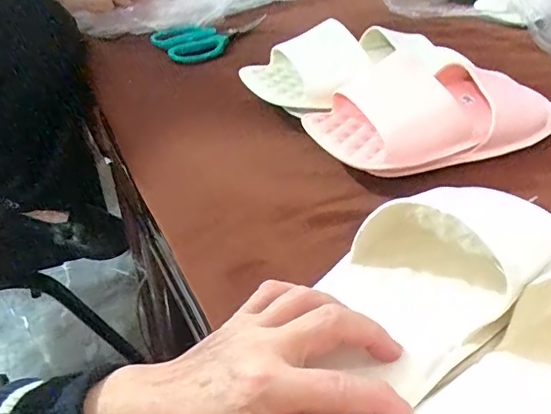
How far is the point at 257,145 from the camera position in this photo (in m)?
0.644

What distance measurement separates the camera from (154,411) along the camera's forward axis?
9.83 inches

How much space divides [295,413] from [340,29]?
15.24 inches

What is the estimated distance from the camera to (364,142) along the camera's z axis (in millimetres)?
427

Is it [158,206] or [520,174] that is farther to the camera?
[158,206]

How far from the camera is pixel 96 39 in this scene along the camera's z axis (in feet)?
2.027

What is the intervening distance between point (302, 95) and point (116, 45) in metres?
0.292

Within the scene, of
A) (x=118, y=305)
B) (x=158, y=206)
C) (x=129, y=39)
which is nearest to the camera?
(x=129, y=39)

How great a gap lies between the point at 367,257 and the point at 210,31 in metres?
0.400

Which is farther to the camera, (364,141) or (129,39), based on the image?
(129,39)

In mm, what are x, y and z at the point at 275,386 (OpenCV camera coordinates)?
(0, 86, 239)

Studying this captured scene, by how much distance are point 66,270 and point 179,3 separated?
3.174 ft

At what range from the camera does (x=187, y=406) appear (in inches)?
9.69

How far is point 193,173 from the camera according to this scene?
2.407 ft

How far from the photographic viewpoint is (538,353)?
0.950 feet

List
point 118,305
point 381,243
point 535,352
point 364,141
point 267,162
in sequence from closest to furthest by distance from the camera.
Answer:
point 535,352
point 381,243
point 364,141
point 267,162
point 118,305

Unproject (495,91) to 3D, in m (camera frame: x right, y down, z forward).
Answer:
(0.200, -0.105, 0.453)

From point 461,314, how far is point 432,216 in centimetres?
9.7

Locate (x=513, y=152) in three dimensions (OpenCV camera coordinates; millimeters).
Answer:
(218, -50, 458)

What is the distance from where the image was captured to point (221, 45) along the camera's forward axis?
598 mm

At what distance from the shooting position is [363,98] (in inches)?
16.65

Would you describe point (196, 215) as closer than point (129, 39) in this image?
No

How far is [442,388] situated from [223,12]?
21.68 inches
